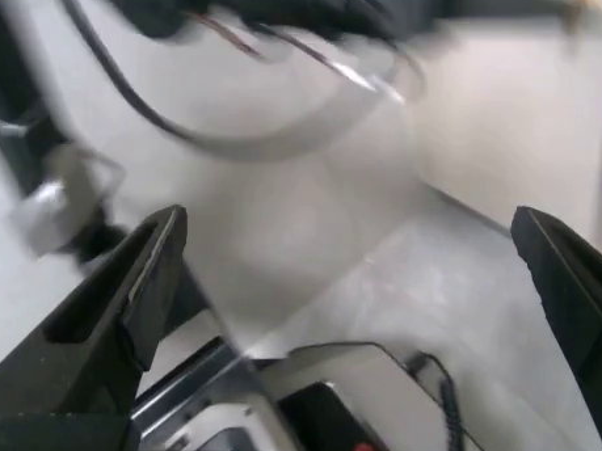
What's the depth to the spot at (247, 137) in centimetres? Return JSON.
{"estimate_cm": 82.6}
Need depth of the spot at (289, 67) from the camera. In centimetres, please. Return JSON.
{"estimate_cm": 79.1}
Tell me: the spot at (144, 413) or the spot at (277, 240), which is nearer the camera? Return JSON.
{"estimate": "spot at (144, 413)"}
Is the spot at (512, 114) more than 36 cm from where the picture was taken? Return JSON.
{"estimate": true}
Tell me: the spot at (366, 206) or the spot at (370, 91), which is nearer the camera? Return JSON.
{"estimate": "spot at (370, 91)"}
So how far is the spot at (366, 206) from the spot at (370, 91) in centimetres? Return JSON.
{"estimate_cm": 28.0}
